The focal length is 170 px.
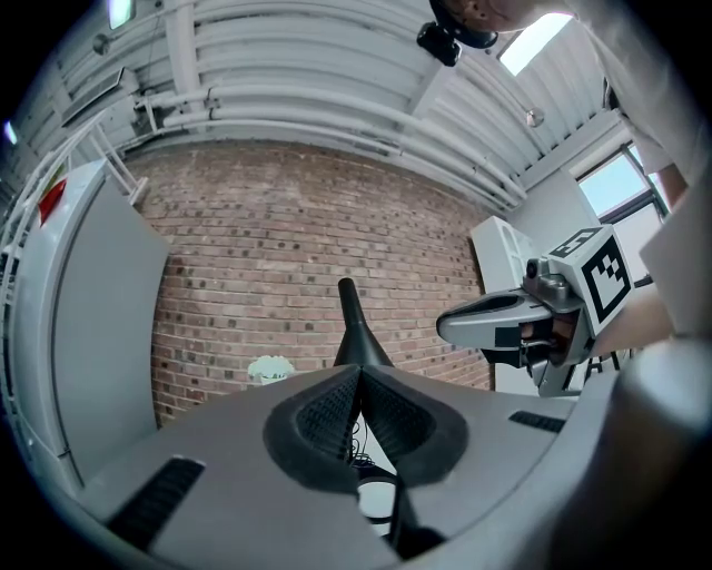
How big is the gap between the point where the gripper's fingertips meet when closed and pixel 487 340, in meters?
0.100

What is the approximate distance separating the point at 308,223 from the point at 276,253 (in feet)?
0.838

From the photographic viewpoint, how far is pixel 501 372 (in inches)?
36.34

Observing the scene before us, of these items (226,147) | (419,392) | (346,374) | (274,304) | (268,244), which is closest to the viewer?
(419,392)

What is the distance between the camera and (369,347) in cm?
29.2

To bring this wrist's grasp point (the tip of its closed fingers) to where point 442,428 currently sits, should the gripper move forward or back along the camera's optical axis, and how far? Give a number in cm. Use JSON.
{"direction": "back", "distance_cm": 6.7}

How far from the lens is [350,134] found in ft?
3.404

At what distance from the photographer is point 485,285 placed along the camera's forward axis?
45.13 inches

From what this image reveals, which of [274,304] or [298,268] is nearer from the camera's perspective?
[274,304]

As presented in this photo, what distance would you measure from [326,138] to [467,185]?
4.842ft

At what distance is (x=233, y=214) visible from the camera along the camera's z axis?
778 mm

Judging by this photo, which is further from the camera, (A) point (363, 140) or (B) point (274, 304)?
(A) point (363, 140)

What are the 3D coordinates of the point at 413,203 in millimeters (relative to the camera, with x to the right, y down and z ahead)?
(449, -645, 1245)

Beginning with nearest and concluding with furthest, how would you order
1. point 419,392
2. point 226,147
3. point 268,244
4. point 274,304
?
1. point 419,392
2. point 274,304
3. point 268,244
4. point 226,147

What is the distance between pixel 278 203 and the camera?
0.883 m

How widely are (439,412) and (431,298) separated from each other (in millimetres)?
1074

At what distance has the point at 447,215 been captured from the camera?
1.360 metres

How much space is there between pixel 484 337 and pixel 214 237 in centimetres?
109.0

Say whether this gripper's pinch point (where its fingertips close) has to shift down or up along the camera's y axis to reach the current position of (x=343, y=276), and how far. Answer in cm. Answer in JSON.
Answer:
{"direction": "up", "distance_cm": 8.6}

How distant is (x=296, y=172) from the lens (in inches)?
38.88

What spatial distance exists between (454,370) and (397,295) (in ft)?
2.094

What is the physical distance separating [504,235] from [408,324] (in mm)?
1069

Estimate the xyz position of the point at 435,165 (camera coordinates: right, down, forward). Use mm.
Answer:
(721, -1092, 1287)

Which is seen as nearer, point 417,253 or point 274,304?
point 274,304

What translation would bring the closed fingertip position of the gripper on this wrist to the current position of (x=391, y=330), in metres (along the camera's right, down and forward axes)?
(0.173, 0.204, 0.773)

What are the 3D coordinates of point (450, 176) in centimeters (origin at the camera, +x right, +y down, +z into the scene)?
(91.0, -105.1, 137.0)

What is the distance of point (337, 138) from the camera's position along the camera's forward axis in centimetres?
111.6
